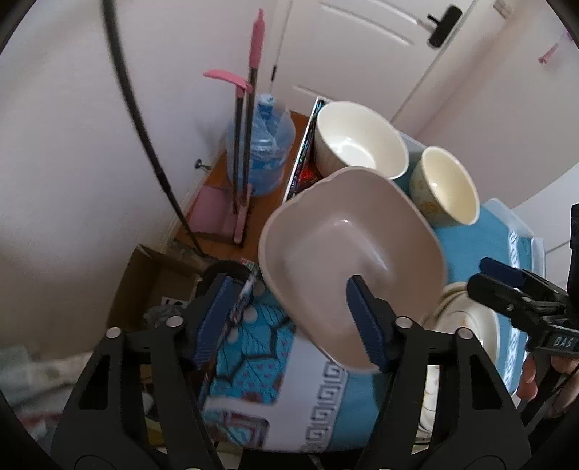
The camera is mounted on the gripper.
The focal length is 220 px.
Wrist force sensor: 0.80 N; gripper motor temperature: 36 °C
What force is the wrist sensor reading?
The wrist force sensor reads 0.80 N.
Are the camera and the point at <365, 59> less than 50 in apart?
yes
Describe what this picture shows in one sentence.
A gripper with black fingers hangs over a table with a blue patterned cloth holding a large beige-pink bowl and several cream-coloured containers, with a water bottle and a long-handled dustpan on the floor beyond.
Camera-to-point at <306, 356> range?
7.9 in
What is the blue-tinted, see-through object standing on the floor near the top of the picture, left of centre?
A large plastic water bottle
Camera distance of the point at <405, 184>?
11.5 in
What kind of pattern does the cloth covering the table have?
It has a patchwork-like print of blue and white areas with leafy and other small motifs.
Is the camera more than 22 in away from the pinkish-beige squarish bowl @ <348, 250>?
no
